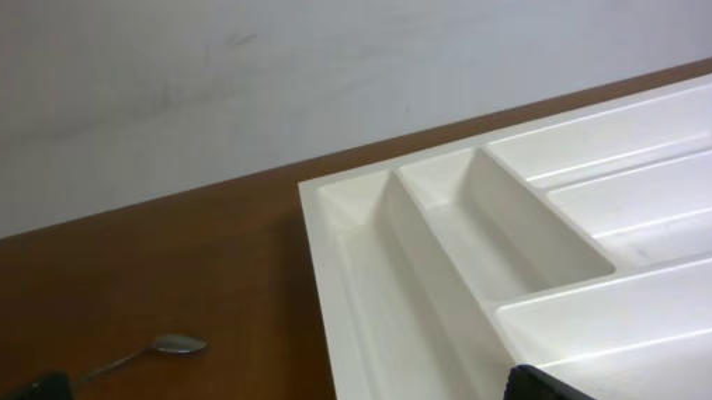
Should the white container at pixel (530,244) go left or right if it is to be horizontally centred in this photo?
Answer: Left
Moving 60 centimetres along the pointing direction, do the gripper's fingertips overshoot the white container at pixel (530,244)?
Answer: Yes
